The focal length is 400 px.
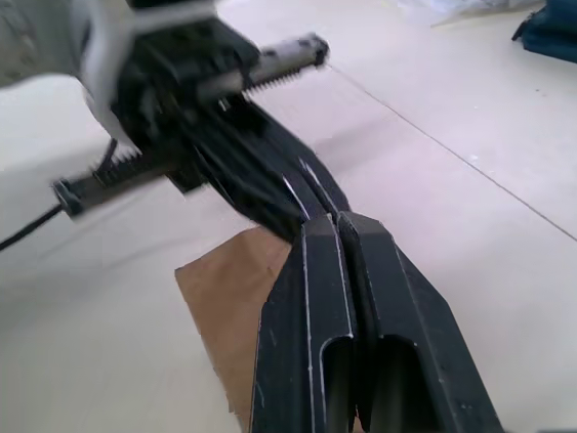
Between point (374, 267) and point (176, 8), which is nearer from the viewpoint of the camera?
point (374, 267)

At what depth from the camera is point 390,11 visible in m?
0.49

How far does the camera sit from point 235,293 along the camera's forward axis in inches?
5.41

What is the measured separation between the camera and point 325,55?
0.18 metres

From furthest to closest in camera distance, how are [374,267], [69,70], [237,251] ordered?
[69,70]
[237,251]
[374,267]

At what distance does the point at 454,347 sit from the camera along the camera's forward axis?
0.197 feet

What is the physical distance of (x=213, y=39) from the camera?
5.85 inches

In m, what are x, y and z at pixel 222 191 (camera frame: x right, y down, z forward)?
(-0.023, -0.009, 0.140)

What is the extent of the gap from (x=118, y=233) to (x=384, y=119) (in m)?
0.22

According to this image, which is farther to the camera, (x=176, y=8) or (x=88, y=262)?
(x=88, y=262)

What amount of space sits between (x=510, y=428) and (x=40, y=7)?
269mm

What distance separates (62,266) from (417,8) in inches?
19.01

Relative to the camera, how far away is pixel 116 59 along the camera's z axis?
140 millimetres

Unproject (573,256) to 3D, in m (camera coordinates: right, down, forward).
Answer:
(0.158, 0.022, 0.218)

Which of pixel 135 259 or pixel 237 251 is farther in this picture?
pixel 135 259

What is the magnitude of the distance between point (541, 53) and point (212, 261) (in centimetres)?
41.4

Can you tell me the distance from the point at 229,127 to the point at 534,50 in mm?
389

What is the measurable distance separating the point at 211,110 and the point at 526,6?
49.6cm

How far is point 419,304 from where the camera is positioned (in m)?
0.07

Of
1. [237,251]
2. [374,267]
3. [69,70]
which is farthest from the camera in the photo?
[69,70]

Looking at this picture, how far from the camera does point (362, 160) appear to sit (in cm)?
29.5

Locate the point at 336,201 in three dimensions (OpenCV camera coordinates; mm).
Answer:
(15, -5, 123)

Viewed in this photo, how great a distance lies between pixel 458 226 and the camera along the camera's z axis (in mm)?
241
